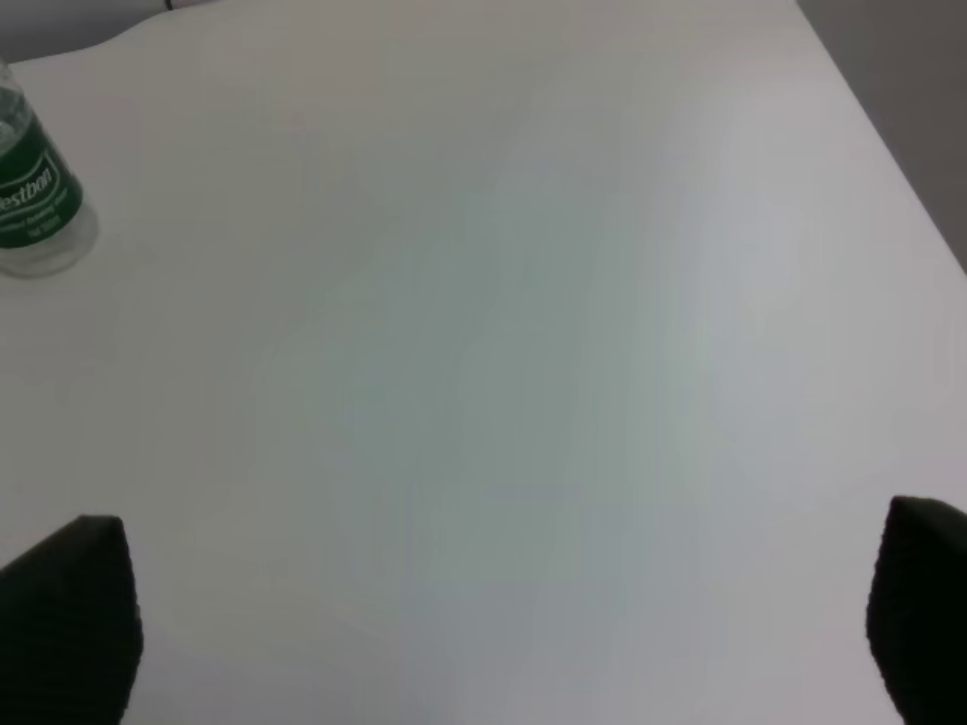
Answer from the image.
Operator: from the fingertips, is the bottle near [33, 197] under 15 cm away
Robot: No.
